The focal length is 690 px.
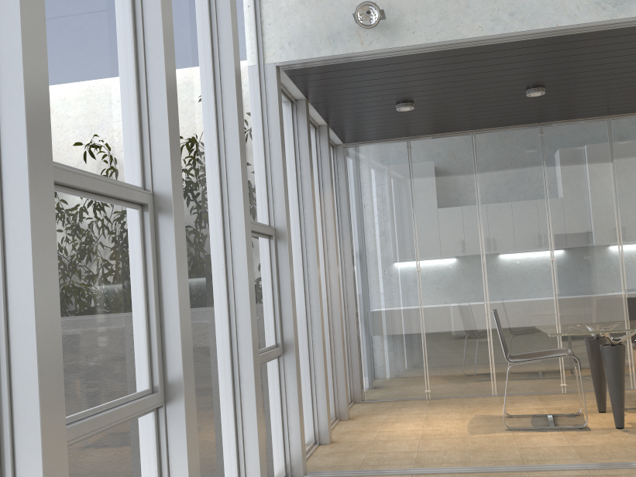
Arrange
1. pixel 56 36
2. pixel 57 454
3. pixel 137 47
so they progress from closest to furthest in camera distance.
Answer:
pixel 57 454, pixel 56 36, pixel 137 47

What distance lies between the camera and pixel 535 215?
6.81 meters

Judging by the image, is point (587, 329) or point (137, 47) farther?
point (587, 329)

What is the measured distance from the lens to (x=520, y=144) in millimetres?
6885

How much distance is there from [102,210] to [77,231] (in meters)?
0.19

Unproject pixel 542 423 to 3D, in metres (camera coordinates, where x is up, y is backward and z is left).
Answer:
(-1.48, -5.37, -1.79)

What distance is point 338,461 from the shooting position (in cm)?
471

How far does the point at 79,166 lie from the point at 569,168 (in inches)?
221

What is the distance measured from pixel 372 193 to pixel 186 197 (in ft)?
13.8

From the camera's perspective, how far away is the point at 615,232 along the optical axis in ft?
21.9

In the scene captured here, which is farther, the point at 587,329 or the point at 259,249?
the point at 587,329

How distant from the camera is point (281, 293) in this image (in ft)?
14.6

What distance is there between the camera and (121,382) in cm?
240

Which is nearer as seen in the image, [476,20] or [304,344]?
[476,20]

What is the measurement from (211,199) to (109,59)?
1053mm

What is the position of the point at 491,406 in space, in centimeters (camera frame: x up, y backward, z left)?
(-156, -626, -160)

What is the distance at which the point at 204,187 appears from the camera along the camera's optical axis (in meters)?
3.38

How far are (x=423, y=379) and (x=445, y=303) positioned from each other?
0.80 metres

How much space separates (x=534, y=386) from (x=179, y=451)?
4.94 meters

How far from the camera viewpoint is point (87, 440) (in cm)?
216

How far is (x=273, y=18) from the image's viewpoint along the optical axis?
15.0 feet

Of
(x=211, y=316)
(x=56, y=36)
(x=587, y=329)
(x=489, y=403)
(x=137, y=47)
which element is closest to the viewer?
(x=56, y=36)

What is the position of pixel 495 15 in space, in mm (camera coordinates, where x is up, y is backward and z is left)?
(1394, -4297, -1111)
